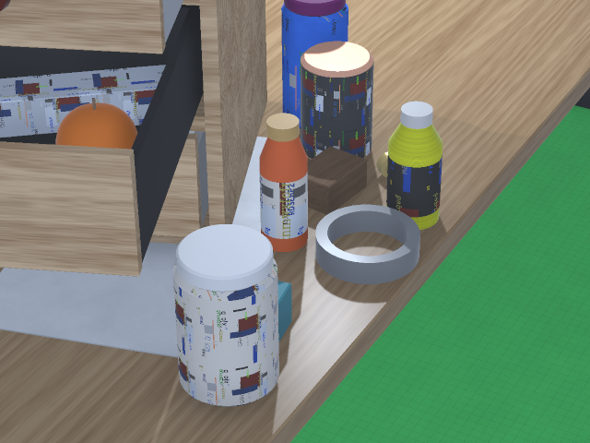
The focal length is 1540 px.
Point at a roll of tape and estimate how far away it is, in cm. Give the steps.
Pixel: (367, 264)
Edges: (315, 244), (419, 244)
Apparent size = 419 - 315 = 104 px
True size ≈ 9.7 cm
Depth = focal length × true size / apparent size = 1540 × 9.7 / 104 = 143.6 cm
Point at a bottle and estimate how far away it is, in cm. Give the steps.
Pixel: (284, 185)
Edges: (283, 113), (283, 251)
Apparent size = 251 - 113 = 138 px
True size ≈ 13.4 cm
Depth = focal length × true size / apparent size = 1540 × 13.4 / 138 = 149.5 cm
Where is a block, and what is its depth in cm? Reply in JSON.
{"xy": [335, 179], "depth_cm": 150.8}
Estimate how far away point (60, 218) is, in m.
1.163
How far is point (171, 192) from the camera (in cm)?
142.8
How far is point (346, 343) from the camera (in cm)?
134.5
